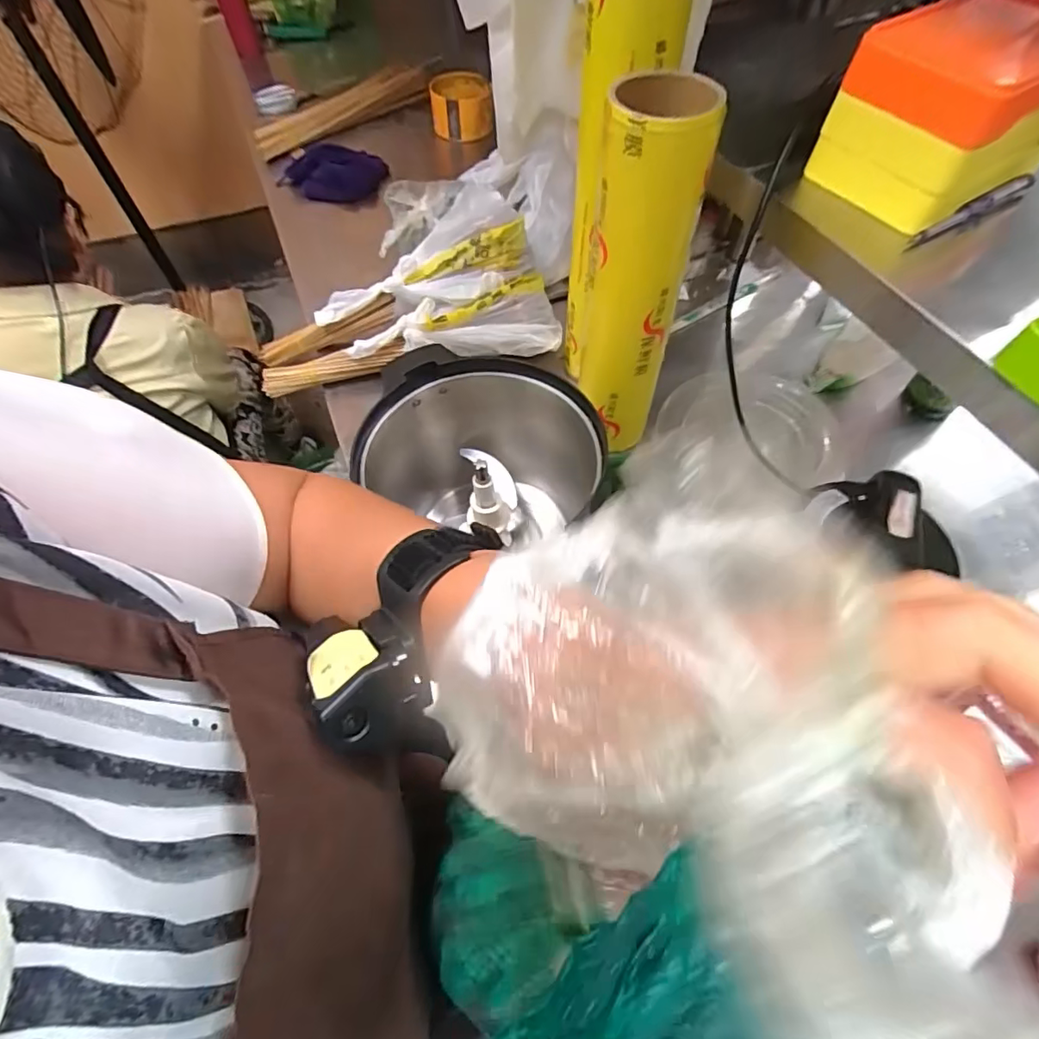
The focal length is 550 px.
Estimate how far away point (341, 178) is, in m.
0.992
